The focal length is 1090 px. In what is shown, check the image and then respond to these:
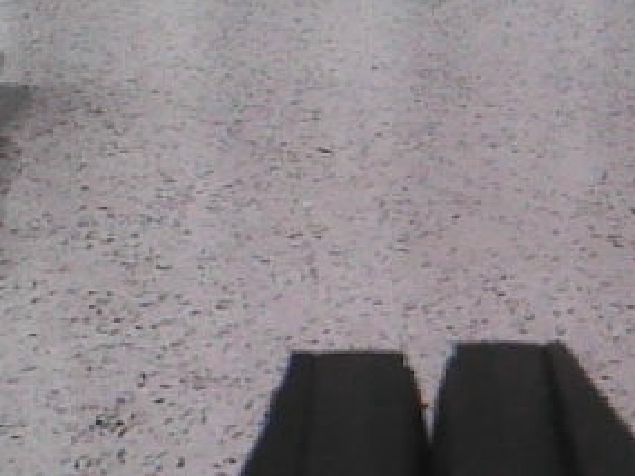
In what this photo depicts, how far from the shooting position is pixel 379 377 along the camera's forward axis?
10.3cm

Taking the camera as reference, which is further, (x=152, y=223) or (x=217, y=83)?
(x=217, y=83)

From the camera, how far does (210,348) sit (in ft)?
0.89

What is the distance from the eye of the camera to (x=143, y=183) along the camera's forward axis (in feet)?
1.12

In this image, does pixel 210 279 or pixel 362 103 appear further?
pixel 362 103

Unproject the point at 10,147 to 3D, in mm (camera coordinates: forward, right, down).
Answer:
(367, -100, -30)

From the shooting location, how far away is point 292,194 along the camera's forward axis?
0.33 m

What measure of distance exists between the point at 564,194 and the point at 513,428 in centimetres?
24.0

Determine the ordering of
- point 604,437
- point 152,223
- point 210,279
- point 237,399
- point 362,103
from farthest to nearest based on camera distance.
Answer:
point 362,103, point 152,223, point 210,279, point 237,399, point 604,437

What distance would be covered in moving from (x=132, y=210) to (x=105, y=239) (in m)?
0.02

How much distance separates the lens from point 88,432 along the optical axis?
0.25 metres

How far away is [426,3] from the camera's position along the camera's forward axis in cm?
47.5

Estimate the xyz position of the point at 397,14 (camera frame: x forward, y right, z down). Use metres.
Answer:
(0.465, 0.034, -0.096)

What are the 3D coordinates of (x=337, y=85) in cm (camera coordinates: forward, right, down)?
(40.2, 0.7, -5.6)

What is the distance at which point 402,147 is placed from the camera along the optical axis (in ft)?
1.17

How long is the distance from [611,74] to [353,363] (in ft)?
1.06

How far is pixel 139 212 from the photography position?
328 mm

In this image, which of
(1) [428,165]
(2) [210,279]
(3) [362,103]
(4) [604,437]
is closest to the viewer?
(4) [604,437]

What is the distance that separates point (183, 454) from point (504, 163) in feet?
0.50

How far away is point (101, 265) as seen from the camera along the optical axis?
0.30 meters

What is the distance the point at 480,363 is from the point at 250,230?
0.21 m

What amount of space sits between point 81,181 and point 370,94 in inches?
4.28
